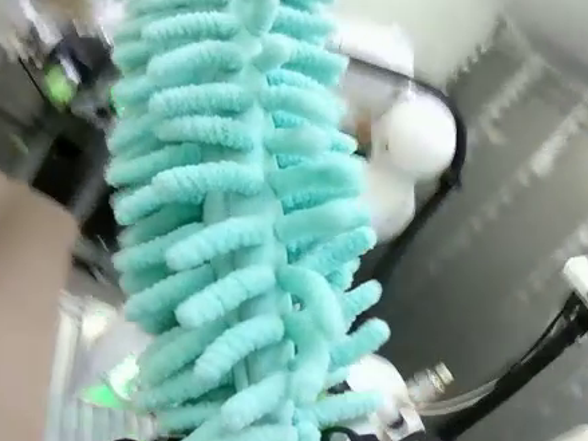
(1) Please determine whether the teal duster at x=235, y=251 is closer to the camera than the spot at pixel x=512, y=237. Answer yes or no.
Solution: Yes
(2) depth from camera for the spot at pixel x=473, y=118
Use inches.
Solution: 118.1 in
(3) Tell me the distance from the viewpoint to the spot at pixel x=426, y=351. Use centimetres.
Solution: 276.8 cm
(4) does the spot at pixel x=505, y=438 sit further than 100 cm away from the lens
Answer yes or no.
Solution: Yes
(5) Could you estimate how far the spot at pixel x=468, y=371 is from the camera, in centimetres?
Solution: 256.0 cm
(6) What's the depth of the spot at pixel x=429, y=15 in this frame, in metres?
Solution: 2.859 m
